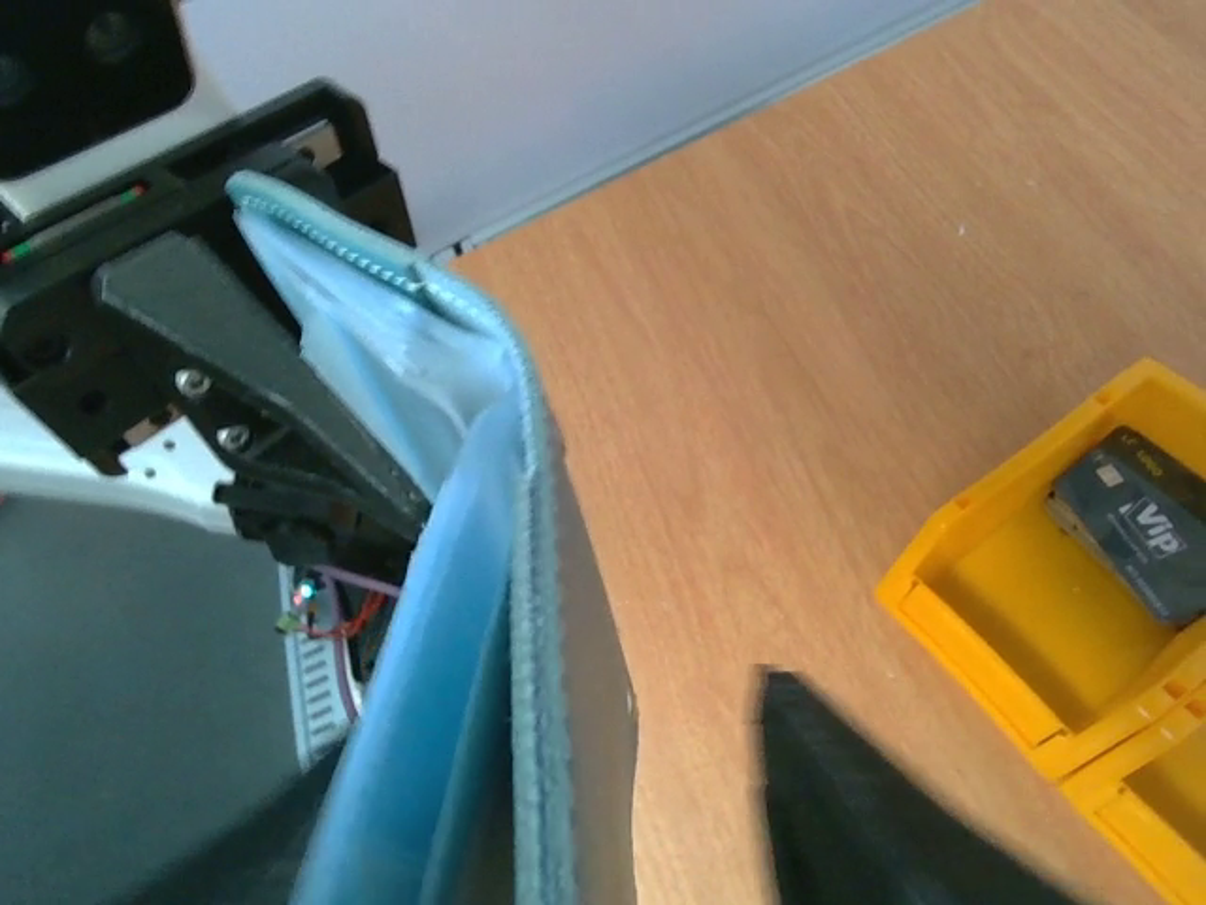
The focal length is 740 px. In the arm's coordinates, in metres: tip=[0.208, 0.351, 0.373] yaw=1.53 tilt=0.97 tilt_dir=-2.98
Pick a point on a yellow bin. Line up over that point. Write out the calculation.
Yellow bin: pixel (1031, 623)
Spot straight below the gripper: (785, 814)
Gap right in the picture ≈ 0.141 m
Gap up in the picture ≈ 0.093 m
Picture right, in the arm's axes = (cos(yaw), sin(yaw)) = (cos(1.53), sin(1.53)) = (0.041, 0.999)
Picture up, in the arm's axes = (-sin(yaw), cos(yaw)) = (-0.999, 0.041)
Move = gap right * picture right + gap up * picture up = 0.141 * (0.041, 0.999) + 0.093 * (-0.999, 0.041) = (-0.087, 0.145) m
Target = tip + move = (0.208, 0.351) + (-0.087, 0.145) = (0.121, 0.496) m
Length of the move = sqrt((-0.087)^2 + 0.145^2) = 0.169 m
Lined up already (within 0.02 m)? 0.169 >= 0.02, so no
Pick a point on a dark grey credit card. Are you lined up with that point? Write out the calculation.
Dark grey credit card: pixel (1133, 504)
Spot straight below the gripper: (785, 814)
Gap right in the picture ≈ 0.194 m
Gap up in the picture ≈ 0.142 m
Picture right, in the arm's axes = (cos(yaw), sin(yaw)) = (cos(1.53), sin(1.53)) = (0.041, 0.999)
Picture up, in the arm's axes = (-sin(yaw), cos(yaw)) = (-0.999, 0.041)
Move = gap right * picture right + gap up * picture up = 0.194 * (0.041, 0.999) + 0.142 * (-0.999, 0.041) = (-0.134, 0.200) m
Target = tip + move = (0.208, 0.351) + (-0.134, 0.200) = (0.074, 0.551) m
Length of the move = sqrt((-0.134)^2 + 0.200^2) = 0.241 m
Lined up (within 0.02 m)? 0.241 >= 0.02, so no
